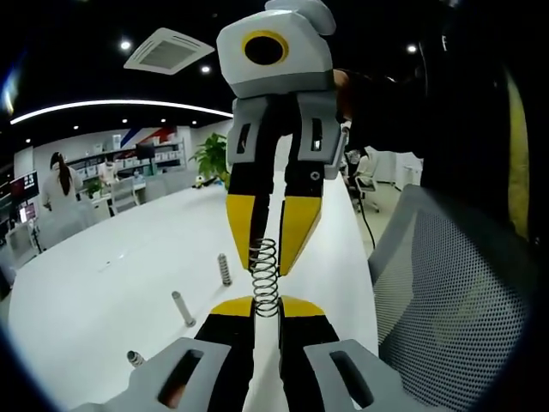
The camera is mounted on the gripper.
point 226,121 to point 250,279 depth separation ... 5455 mm.
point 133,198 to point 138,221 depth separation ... 1777 mm.
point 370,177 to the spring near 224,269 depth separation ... 2241 mm.
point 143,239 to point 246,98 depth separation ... 351 mm.
